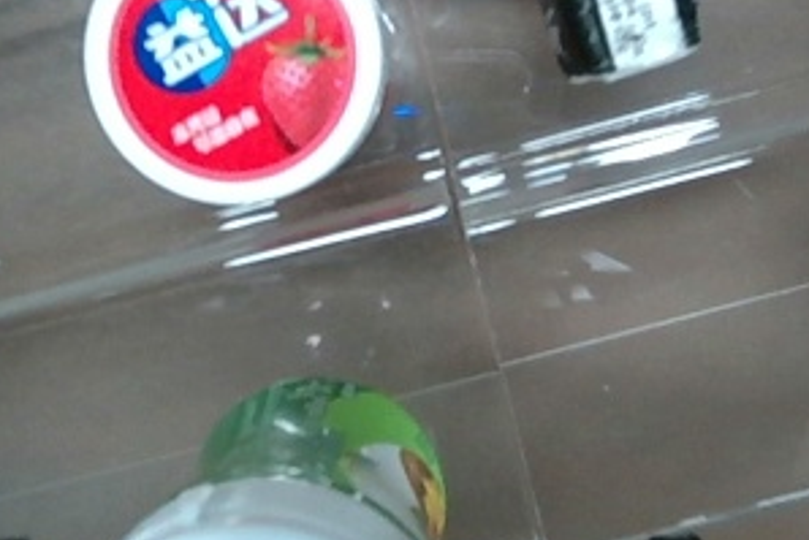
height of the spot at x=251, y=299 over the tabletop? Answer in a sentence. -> It's 0 millimeters up.
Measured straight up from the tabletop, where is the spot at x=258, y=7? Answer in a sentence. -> It's 168 millimeters up.
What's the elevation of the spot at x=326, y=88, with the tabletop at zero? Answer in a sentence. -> Its height is 168 millimeters.
